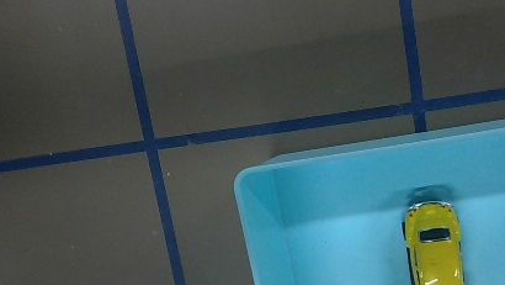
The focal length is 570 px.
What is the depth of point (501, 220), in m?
0.496
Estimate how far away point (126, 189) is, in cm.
52.1
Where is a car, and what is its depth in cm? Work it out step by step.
Position in the image: (430, 227)
Edge pixels: (409, 266), (461, 258)
Span in pixels = √((461 − 409)² + (266 − 258)²) = 53 px
Physical span ≈ 4.3 cm
Distance = focal length × physical span / span in pixels = 570 × 4.3 / 53 = 46.2 cm
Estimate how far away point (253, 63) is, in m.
0.493
